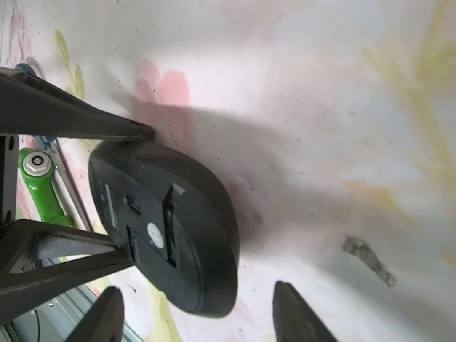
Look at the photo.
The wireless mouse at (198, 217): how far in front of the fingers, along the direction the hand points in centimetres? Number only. 1.5
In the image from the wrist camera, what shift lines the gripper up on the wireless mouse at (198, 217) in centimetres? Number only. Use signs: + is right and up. (+0.0, +2.1)
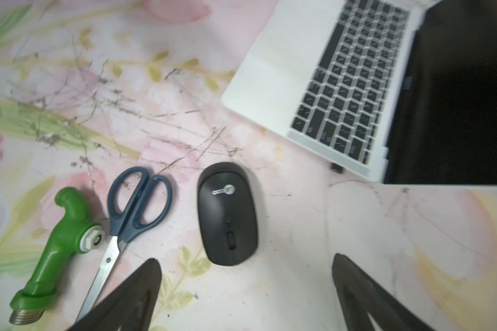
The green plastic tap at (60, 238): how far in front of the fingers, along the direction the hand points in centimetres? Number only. 5.9
